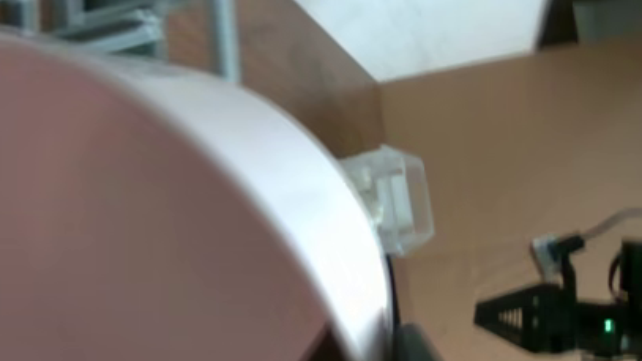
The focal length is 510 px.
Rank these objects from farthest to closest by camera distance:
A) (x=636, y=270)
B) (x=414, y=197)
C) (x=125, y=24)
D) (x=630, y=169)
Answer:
(x=630, y=169) → (x=414, y=197) → (x=636, y=270) → (x=125, y=24)

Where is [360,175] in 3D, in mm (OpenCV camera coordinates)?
(51, -6, 641)

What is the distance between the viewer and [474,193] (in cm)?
111.0

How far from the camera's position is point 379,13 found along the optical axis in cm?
77.9

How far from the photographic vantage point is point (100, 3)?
11.44 inches

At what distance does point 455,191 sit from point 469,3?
18.29 inches

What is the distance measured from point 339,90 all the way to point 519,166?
18.89 inches

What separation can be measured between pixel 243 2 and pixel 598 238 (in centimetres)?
86.4

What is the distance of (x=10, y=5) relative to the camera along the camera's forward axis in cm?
25.8

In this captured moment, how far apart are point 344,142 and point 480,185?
425 mm

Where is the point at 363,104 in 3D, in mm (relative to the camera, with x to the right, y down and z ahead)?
(85, -148, 995)

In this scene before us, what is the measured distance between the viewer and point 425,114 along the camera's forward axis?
3.755 feet

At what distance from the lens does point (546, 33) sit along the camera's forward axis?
995 millimetres

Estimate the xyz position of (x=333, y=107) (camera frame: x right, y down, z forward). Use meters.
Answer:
(0.022, -0.113, 0.800)

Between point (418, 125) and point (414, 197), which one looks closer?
point (414, 197)

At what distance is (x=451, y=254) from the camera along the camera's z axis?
112.5 cm

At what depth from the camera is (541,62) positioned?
1.067m

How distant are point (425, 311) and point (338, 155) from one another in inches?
20.86

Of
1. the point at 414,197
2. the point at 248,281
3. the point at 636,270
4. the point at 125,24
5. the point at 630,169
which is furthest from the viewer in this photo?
the point at 630,169

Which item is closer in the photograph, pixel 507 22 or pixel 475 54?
pixel 507 22

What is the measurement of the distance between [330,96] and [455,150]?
443mm

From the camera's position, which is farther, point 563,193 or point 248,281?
point 563,193

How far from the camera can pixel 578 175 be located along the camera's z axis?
3.433 ft
